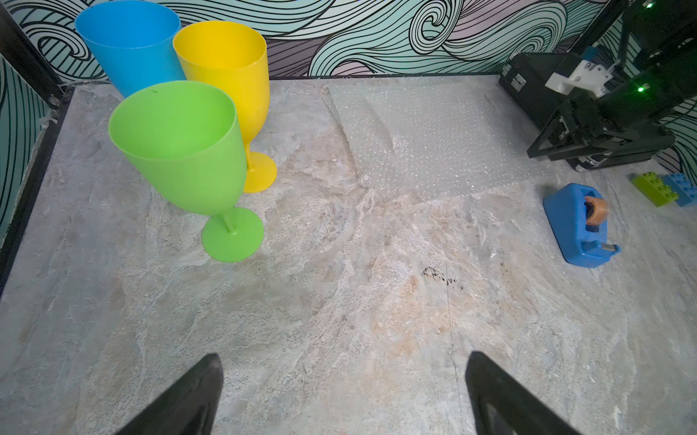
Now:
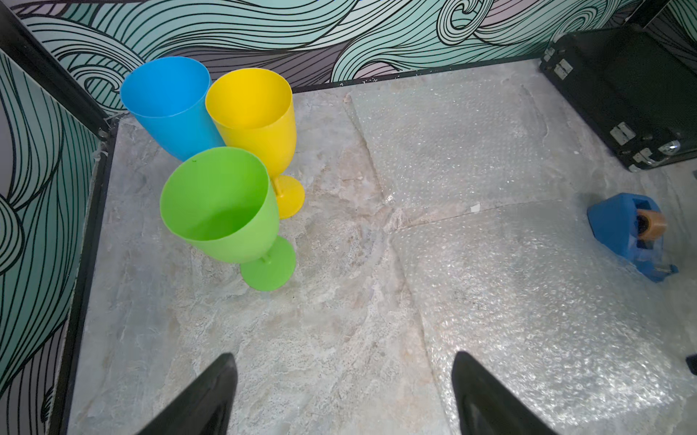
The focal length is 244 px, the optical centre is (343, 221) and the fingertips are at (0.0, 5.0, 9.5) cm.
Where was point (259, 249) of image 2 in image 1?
[221, 198]
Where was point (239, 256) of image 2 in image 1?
[197, 200]
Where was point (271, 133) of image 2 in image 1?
[243, 79]
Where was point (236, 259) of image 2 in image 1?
[194, 205]
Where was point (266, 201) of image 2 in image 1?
[232, 130]
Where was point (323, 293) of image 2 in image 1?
[292, 266]
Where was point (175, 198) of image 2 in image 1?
[128, 124]
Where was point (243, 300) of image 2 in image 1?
[202, 271]
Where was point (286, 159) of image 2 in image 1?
[258, 115]
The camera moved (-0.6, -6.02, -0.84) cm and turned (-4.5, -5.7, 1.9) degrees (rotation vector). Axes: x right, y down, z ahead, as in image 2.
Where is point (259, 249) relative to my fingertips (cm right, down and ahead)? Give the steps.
In image 1: (221, 198)
Lens distortion: small
Without the rotation = (221, 198) rotated by (4.5, 5.7, -1.9) degrees = (248, 183)
Parallax in y = 183 - 249 = -66 px
Pixels from centre = 183 - 221 = -38 px
Depth = (focal length * move down - pixels from centre * move ahead) / parallax = (244 * (-6.02) - (-38) * (-0.84)) / (-66) = (-1468.88 - 31.92) / (-66) = -1500.8 / (-66) = 22.7 cm
Right of the camera = (x - centre x) * depth / focal length = (259 - 343) * 22.7 / 244 = -7.8 cm
Down from the camera = (y - centre y) * depth / focal length = (249 - 221) * 22.7 / 244 = 2.6 cm
Offset = (right, down, depth) - fingertips = (-7.8, 2.6, 22.7) - (0.0, 5.0, 9.5) = (-7.8, -2.4, 13.2) cm
If I closed now, would that point be between the fingertips? no
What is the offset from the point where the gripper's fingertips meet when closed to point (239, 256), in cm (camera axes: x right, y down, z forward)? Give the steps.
In image 1: (197, 200)
Lens distortion: small
Without the rotation = (197, 200) rotated by (4.5, 5.7, -1.9) degrees = (226, 186)
Parallax in y = 186 - 256 = -70 px
Pixels from centre = 186 - 221 = -35 px
Depth = (focal length * move down - pixels from centre * move ahead) / parallax = (244 * (-6.02) - (-35) * (-0.84)) / (-70) = (-1468.88 - 29.4) / (-70) = -1498.28 / (-70) = 21.4 cm
Right of the camera ~ -9.2 cm
Down from the camera ~ 2.9 cm
Offset = (right, down, depth) - fingertips = (-9.2, 2.9, 21.4) - (0.0, 5.0, 9.5) = (-9.2, -2.1, 11.9) cm
If I closed now, would that point be between the fingertips? no
